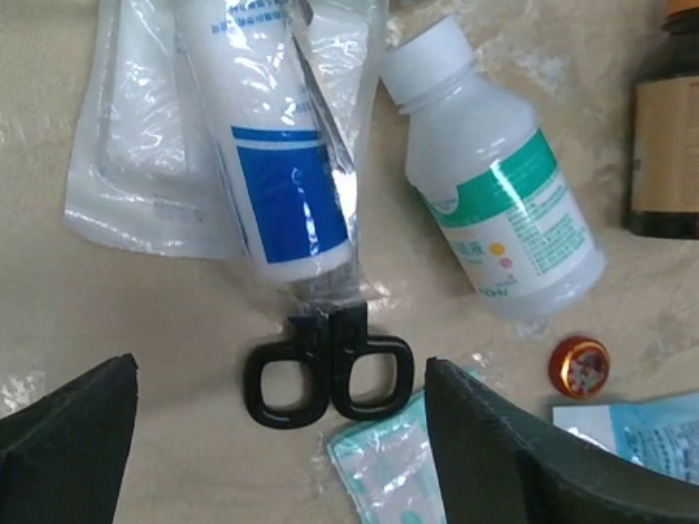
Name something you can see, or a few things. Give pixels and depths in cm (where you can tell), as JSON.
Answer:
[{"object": "clear packet", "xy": [264, 126]}, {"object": "small red tin", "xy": [578, 363], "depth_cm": 25.2}, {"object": "green label", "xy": [496, 196], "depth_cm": 19.0}]

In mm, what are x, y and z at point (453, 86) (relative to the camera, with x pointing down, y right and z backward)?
(-54, 32, -189)

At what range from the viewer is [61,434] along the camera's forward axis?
9.7 cm

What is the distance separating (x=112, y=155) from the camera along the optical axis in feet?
0.58

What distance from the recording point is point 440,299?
0.24 m

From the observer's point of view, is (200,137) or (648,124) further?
(648,124)

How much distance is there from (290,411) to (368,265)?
0.06 meters

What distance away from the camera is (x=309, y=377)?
219mm

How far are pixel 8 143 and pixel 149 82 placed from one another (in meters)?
0.05

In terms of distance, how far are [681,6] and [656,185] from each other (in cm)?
6.5

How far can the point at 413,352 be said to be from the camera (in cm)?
23.4

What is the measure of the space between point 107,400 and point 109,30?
118mm

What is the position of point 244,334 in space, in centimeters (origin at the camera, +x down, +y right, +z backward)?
(2.5, -3.7, -21.0)

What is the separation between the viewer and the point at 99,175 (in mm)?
186

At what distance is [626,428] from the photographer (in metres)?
0.26

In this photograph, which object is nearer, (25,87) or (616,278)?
(25,87)

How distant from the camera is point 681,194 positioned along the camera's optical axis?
226 mm
